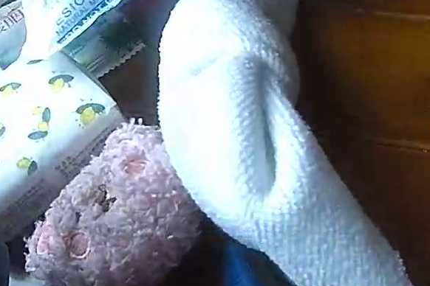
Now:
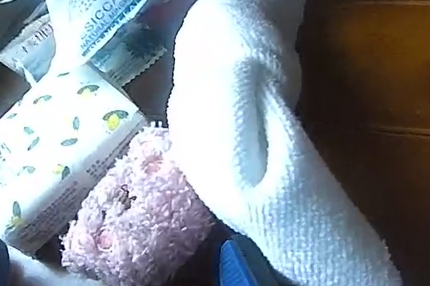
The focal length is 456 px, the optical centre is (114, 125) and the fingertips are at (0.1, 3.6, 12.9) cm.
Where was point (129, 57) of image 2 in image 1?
[104, 49]
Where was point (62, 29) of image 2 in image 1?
[35, 16]
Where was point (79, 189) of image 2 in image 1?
[46, 187]
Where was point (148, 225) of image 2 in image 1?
[130, 230]
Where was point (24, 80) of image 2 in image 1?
out of view
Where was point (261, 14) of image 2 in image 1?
[258, 11]
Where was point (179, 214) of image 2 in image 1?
[164, 221]
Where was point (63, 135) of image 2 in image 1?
[32, 127]
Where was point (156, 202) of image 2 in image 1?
[139, 205]
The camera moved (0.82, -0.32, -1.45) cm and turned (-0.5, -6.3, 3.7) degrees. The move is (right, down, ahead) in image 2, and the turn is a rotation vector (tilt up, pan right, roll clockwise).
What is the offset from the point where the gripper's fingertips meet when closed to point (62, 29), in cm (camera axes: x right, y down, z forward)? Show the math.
In image 1: (35, 16)
Lens distortion: too large to triangulate
Estimated depth ≈ 21.2 cm
Right of the camera ≈ -2.5 cm
Down from the camera ≈ -4.6 cm
Offset = (right, down, depth) − fingertips = (-2.5, -4.6, 21.2) − (0.1, 3.6, 12.9) = (-2.6, -8.2, 8.3) cm
Is that point where the fingertips would close? no
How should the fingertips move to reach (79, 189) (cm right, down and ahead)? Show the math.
In image 1: (46, 187)
Lens distortion: small
Corrected for the turn = (46, 187) rotated by (0.5, 6.3, -3.7) degrees = (101, 185)
Disparity in x = 101 − 79 = 22 px
Pixels from centre = 101 − 114 = -13 px
Depth = (focal length × move right − pixels from centre × move ahead) / disparity = (456 × 0.82 − (-13) × (-1.45)) / 22 = (373.92 − 18.85) / 22 = 355.07 / 22 = 16.1 cm
Right of the camera = (x − centre x) × depth / focal length = (79 − 114) × 16.1 / 456 = -1.2 cm
Down from the camera = (y − centre y) × depth / focal length = (189 − 125) × 16.1 / 456 = 2.3 cm
Offset = (right, down, depth) − fingertips = (-1.2, 2.3, 16.1) − (0.1, 3.6, 12.9) = (-1.3, -1.3, 3.2) cm
Is that point where the fingertips would close? no
